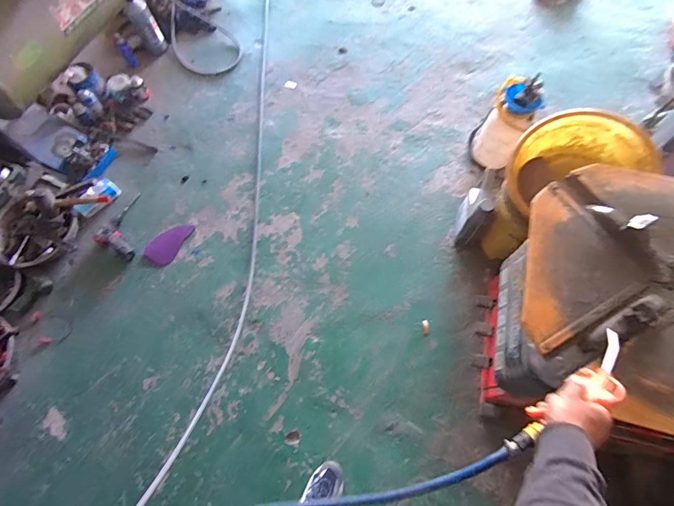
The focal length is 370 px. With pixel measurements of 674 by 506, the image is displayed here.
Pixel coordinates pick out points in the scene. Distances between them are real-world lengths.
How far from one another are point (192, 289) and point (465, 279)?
110.1 cm

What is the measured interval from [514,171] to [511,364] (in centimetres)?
63.5

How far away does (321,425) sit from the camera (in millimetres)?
1297

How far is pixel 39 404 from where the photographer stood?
4.495ft

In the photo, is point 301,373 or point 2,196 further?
point 2,196

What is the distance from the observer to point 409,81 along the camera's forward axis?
196.1cm

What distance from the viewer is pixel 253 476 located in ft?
4.061

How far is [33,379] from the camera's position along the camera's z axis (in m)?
1.410

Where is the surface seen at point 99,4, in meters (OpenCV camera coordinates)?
(-1.181, -1.235, 1.840)

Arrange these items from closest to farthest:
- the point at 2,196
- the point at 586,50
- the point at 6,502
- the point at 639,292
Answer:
the point at 639,292 < the point at 6,502 < the point at 2,196 < the point at 586,50

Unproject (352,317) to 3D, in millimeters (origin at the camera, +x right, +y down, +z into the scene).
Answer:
(61, 250, 1441)

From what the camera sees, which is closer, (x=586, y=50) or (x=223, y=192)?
(x=223, y=192)

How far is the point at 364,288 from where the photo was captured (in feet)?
4.883

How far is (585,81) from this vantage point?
1976 millimetres

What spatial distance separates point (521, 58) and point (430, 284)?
1.486 m

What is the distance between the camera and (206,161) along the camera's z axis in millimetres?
1776

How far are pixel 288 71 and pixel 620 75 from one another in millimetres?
1785

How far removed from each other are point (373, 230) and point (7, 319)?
150.9 centimetres

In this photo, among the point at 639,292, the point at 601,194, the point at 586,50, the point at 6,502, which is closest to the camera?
the point at 639,292

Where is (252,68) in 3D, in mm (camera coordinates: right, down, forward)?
(-458, -1001, 2008)

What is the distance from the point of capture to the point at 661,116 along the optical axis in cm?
159.3

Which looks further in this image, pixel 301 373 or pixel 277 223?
pixel 277 223

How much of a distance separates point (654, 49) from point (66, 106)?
3080 millimetres
